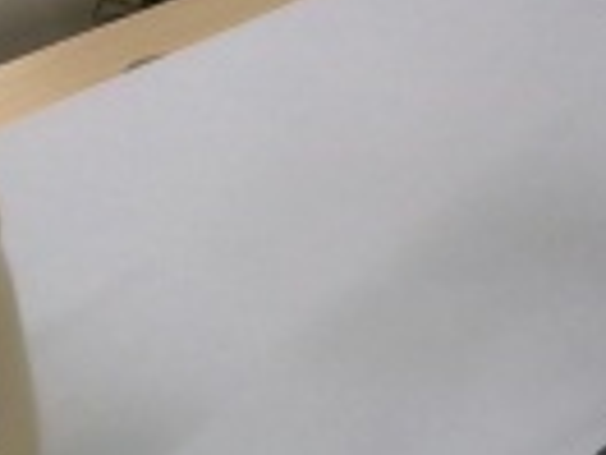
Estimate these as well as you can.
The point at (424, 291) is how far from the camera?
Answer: 0.403 metres or so.
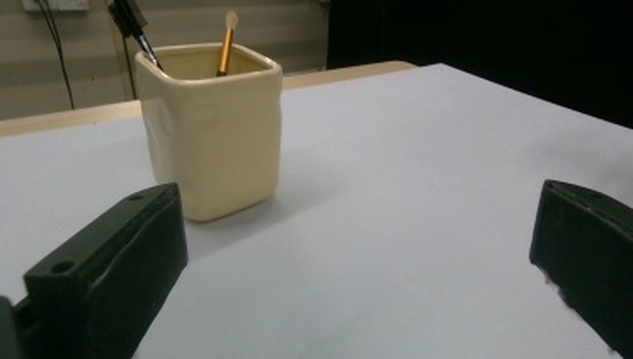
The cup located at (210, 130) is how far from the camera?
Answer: 0.231 metres or so.
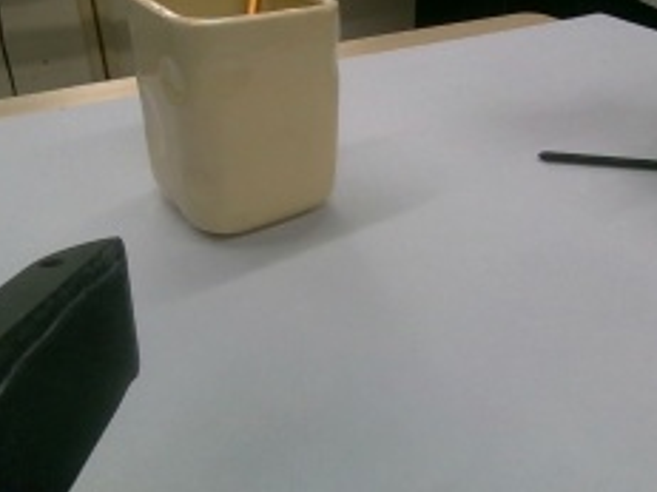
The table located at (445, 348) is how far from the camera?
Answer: 0.253 metres or so.
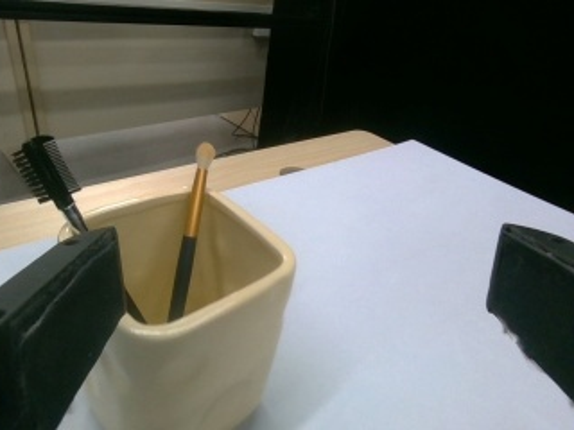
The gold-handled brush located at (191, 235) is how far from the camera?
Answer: 0.193 metres or so.
